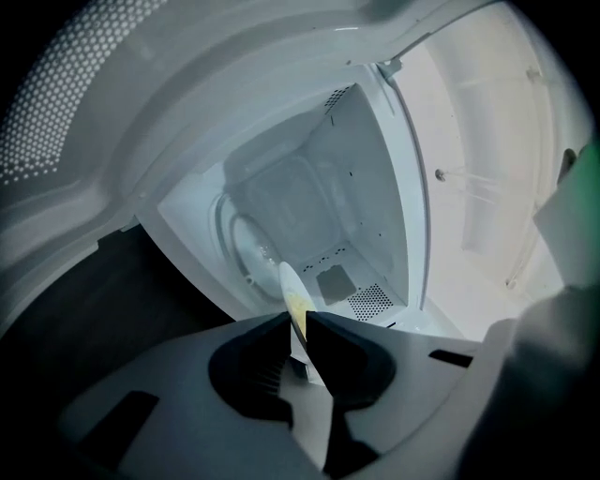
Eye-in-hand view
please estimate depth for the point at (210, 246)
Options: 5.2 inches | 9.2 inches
5.2 inches
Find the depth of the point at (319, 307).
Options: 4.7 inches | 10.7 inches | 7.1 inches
10.7 inches
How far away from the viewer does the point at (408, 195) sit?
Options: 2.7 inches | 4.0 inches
4.0 inches
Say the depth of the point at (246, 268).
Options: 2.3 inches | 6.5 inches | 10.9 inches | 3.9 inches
6.5 inches
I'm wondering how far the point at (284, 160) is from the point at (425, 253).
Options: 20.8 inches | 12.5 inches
12.5 inches
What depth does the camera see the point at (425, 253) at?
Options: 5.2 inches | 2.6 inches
5.2 inches
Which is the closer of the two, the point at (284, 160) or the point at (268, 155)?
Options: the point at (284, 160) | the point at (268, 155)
the point at (268, 155)
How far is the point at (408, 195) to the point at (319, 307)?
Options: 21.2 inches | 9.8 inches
9.8 inches
